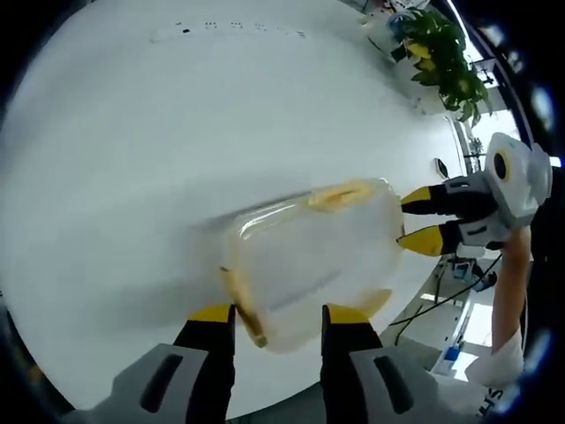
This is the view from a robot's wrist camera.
Tell me how far into the scene pixel [355, 75] sits, measured from the camera.
Options: 4.2 inches | 10.3 inches | 2.7 inches | 6.6 inches
Answer: 10.3 inches
Is pixel [195, 124] farther from the camera than pixel [310, 179], or is it the other way around?
Options: pixel [310, 179] | pixel [195, 124]
Answer: pixel [310, 179]
Estimate the distance from the camera to pixel [425, 225].
Options: 60.1 inches | 28.4 inches | 13.5 inches
Answer: 13.5 inches
Need depth of pixel [407, 295] from the camera.
Options: 12.1 inches | 26.3 inches
Answer: 12.1 inches
Please identify which of pixel [282, 367] and pixel [128, 283] is nearest the camera.
Options: pixel [282, 367] | pixel [128, 283]
Answer: pixel [128, 283]
